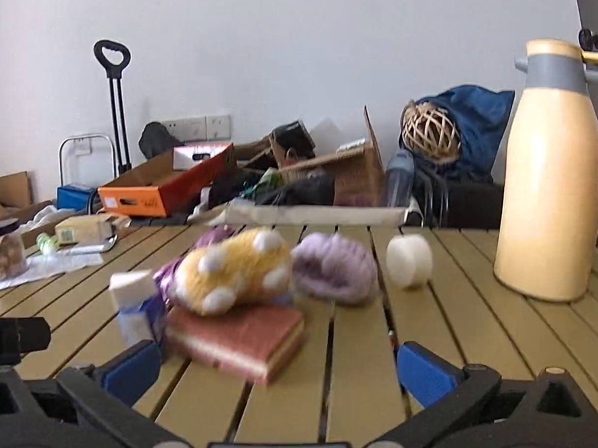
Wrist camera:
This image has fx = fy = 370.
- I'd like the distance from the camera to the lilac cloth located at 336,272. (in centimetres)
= 38.2
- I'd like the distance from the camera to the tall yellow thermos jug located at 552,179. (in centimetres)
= 32.1
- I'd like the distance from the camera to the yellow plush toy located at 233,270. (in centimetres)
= 29.0
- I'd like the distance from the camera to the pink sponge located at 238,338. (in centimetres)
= 27.2
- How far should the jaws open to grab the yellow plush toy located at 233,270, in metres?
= 0.054
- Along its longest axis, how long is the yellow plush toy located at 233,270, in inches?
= 4.0
